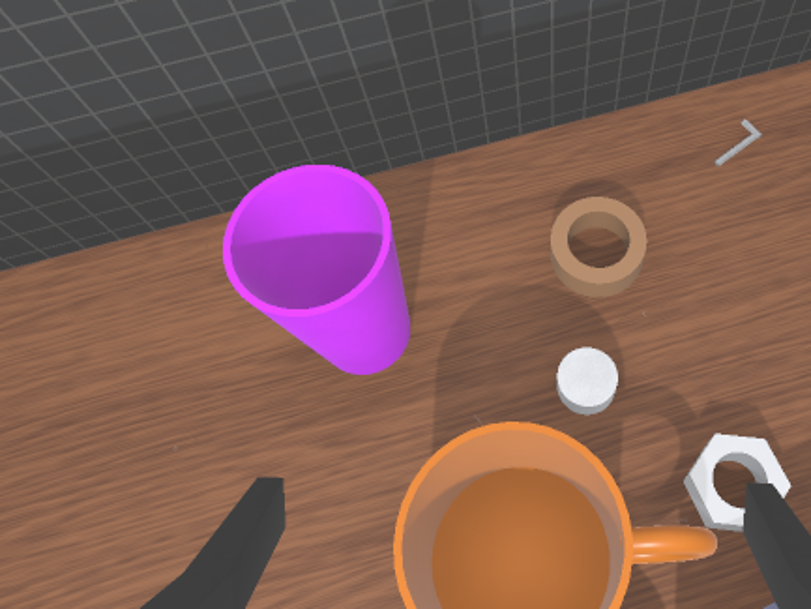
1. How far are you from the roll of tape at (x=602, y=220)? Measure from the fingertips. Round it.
31 cm
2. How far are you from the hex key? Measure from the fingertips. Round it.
36 cm
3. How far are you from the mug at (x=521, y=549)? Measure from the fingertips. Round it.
25 cm
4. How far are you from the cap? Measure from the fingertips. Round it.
26 cm
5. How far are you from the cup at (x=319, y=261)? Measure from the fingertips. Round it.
27 cm
